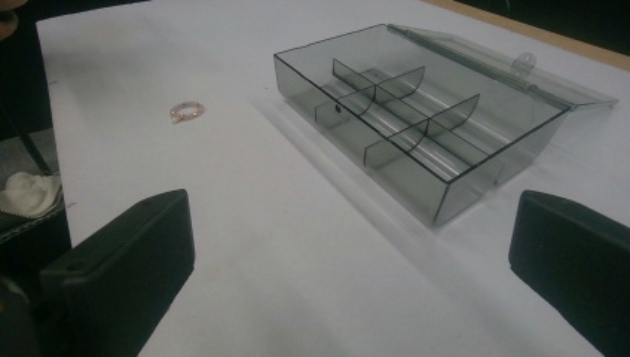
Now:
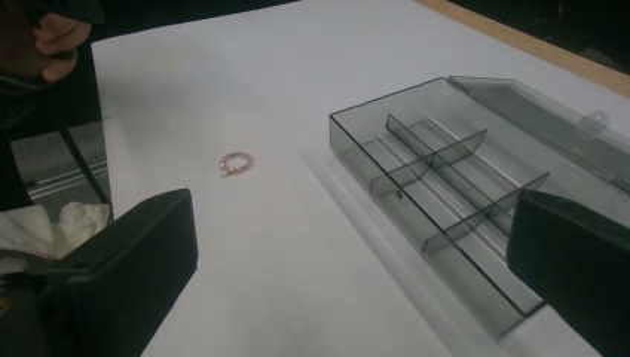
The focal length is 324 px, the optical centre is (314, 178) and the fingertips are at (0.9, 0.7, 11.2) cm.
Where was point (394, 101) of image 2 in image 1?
[337, 45]
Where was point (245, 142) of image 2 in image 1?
[196, 93]
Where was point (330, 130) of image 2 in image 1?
[276, 69]
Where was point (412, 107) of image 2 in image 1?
[356, 54]
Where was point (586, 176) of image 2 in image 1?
[509, 90]
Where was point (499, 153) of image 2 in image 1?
[441, 93]
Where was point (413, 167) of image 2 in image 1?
[358, 102]
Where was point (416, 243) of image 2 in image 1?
[360, 160]
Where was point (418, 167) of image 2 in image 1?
[362, 102]
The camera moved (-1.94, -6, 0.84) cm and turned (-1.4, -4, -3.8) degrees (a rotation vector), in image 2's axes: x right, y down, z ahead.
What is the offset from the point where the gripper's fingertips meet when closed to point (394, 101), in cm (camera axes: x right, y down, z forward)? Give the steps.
Match in image 1: (337, 45)
Lens distortion: small
Without the rotation = (337, 45) rotated by (1.4, 4, 3.8) degrees = (369, 37)
Parallax in y = 37 − 101 = -64 px
Pixels from centre = 37 − 178 = -141 px
Depth = (focal length × move down − pixels from centre × move ahead) ÷ parallax = (324 × (-6) − (-141) × 0.84) ÷ (-64) = (-1944 − (-118.44)) ÷ (-64) = -1825.56 ÷ (-64) = 28.5 cm
Right of the camera = (x − centre x) × depth ÷ focal length = (394 − 314) × 28.5 ÷ 324 = 7.0 cm
Down from the camera = (y − centre y) × depth ÷ focal length = (101 − 178) × 28.5 ÷ 324 = -6.8 cm
Offset = (right, down, depth) − fingertips = (7.0, -6.8, 28.5) − (0.9, 0.7, 11.2) = (6.1, -7.5, 17.3) cm
Is that point where the fingertips would close? no
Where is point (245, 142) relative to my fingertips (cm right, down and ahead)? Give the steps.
Match in image 1: (196, 93)
Lens distortion: small
Without the rotation = (196, 93) rotated by (1.4, 4, 3.8) degrees = (226, 80)
Parallax in y = 80 − 142 = -62 px
Pixels from centre = 80 − 178 = -98 px
Depth = (focal length × move down − pixels from centre × move ahead) ÷ parallax = (324 × (-6) − (-98) × 0.84) ÷ (-62) = (-1944 − (-82.32)) ÷ (-62) = -1861.68 ÷ (-62) = 30.0 cm
Right of the camera = (x − centre x) × depth ÷ focal length = (245 − 314) × 30.0 ÷ 324 = -6.4 cm
Down from the camera = (y − centre y) × depth ÷ focal length = (142 − 178) × 30.0 ÷ 324 = -3.3 cm
Offset = (right, down, depth) − fingertips = (-6.4, -3.3, 30.0) − (0.9, 0.7, 11.2) = (-7.3, -4.0, 18.8) cm
Is that point where the fingertips would close? no
